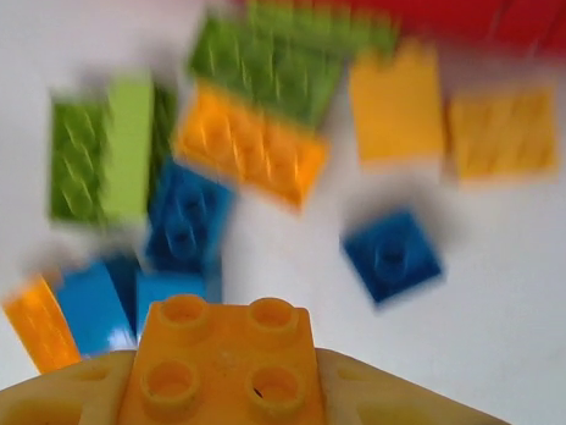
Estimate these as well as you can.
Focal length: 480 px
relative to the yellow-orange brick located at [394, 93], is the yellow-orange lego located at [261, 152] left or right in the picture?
Left.
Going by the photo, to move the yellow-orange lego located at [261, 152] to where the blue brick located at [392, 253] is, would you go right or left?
Right.
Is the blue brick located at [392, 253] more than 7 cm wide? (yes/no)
No.
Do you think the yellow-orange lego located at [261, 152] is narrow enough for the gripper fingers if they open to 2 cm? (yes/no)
No.
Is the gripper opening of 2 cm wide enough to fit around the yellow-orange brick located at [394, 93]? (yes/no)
No.
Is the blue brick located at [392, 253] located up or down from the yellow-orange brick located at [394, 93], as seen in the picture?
Down.
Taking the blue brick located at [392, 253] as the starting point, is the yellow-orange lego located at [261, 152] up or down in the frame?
Up.
